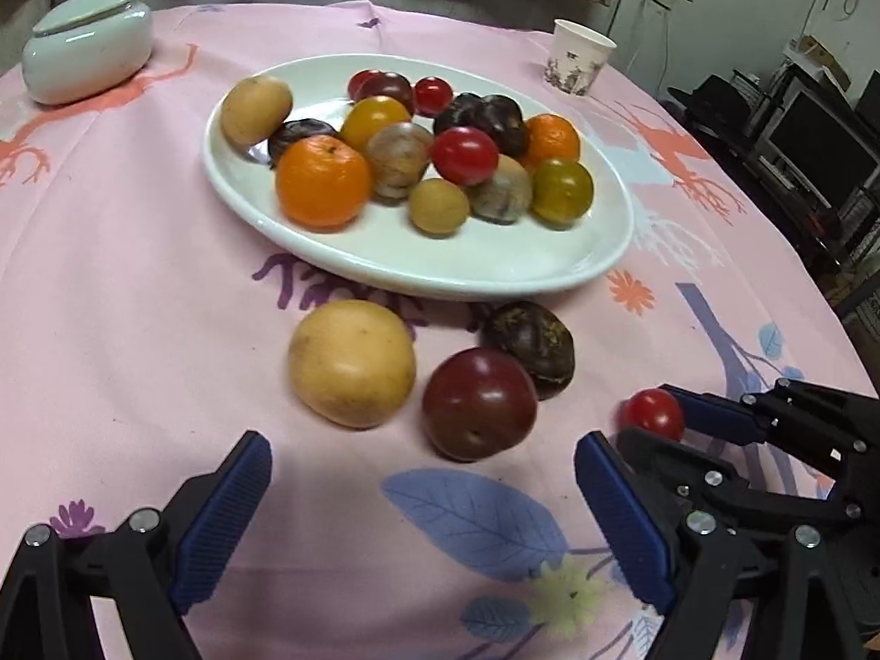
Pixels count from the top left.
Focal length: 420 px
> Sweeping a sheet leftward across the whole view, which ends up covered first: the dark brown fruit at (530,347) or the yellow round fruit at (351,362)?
the dark brown fruit
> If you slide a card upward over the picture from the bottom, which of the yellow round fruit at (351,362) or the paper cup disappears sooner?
the yellow round fruit
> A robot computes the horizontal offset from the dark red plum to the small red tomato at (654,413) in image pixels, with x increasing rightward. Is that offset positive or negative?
positive
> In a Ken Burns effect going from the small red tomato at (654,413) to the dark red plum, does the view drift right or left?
left
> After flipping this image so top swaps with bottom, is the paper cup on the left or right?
right
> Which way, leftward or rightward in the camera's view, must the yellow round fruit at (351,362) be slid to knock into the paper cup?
rightward
